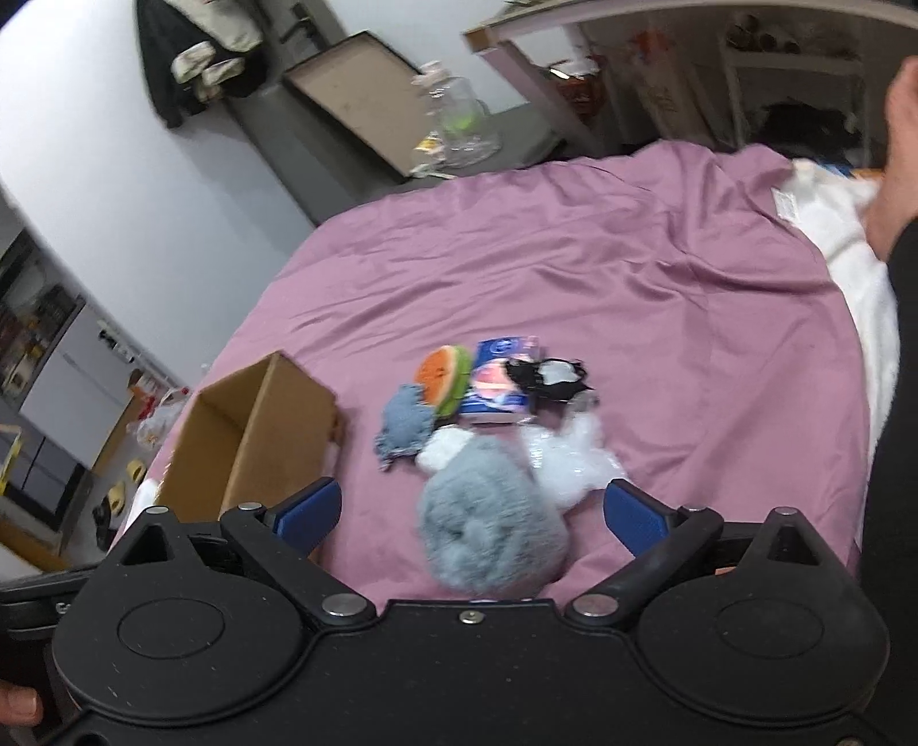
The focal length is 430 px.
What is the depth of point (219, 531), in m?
0.077
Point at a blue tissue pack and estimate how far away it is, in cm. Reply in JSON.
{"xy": [498, 380], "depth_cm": 32.0}
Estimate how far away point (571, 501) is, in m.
0.241
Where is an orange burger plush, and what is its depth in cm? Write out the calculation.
Pixel: (443, 377)
Endpoints: (429, 404), (461, 345)
Apparent span = √((461 - 429)² + (404 - 345)²) = 67 px
Physical span ≈ 5.5 cm
Depth = focal length × physical span / apparent span = 430 × 5.5 / 67 = 35.3 cm
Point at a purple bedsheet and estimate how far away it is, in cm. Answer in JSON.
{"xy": [658, 298], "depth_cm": 31.5}
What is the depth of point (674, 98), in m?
0.603
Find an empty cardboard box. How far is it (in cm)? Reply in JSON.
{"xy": [246, 441], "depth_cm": 27.6}
